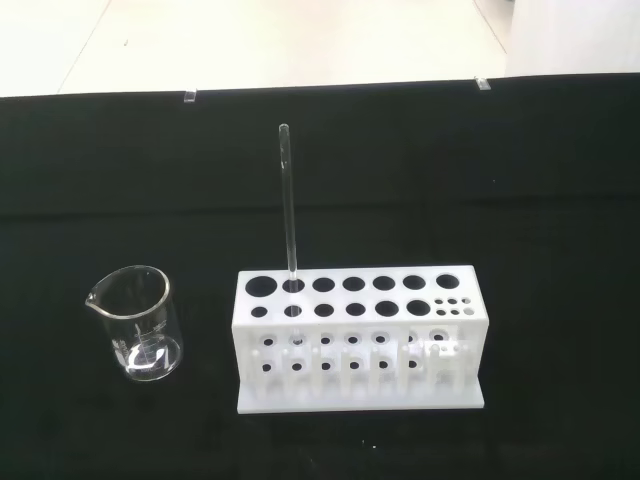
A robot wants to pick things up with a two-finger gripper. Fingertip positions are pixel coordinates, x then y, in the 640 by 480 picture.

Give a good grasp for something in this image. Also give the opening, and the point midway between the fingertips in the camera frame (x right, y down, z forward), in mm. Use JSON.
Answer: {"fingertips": [[85, 330], [182, 298]], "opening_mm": 90, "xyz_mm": [-177, 69, 578]}

